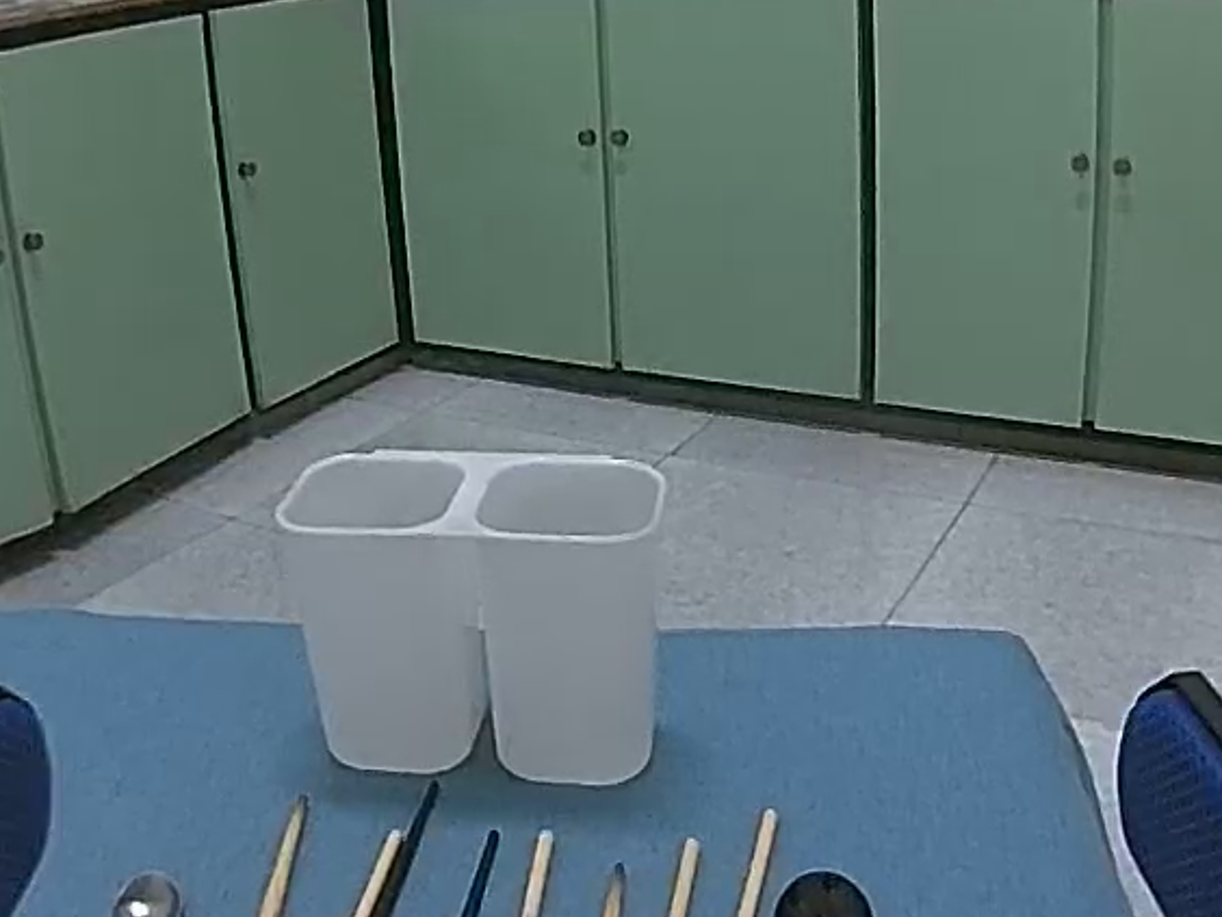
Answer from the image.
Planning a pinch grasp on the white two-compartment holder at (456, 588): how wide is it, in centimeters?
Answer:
I'd estimate 14.5 cm.
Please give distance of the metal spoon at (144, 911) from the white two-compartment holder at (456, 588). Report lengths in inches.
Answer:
Looks like 7.0 in.
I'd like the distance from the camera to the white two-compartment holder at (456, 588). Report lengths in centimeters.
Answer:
It's roughly 51.3 cm from the lens.
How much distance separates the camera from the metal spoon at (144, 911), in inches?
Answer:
That's 17.6 in.
